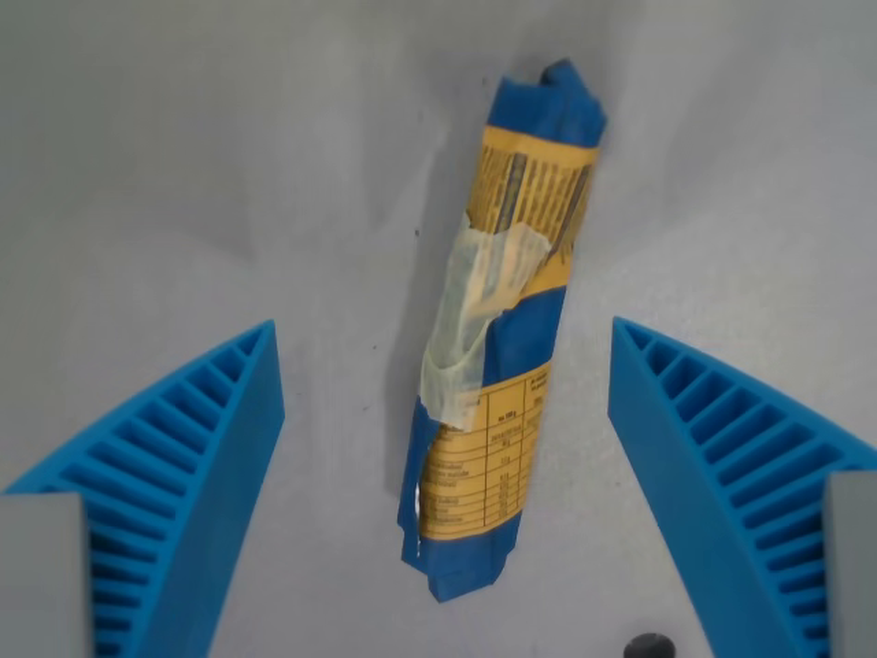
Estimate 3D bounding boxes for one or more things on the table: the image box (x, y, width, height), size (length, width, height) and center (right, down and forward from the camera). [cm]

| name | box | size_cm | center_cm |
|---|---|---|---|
| blue and yellow wrapper | [397, 60, 209, 540] | [14.9, 3.6, 3.5] | [1.6, 0.5, 23.1] |

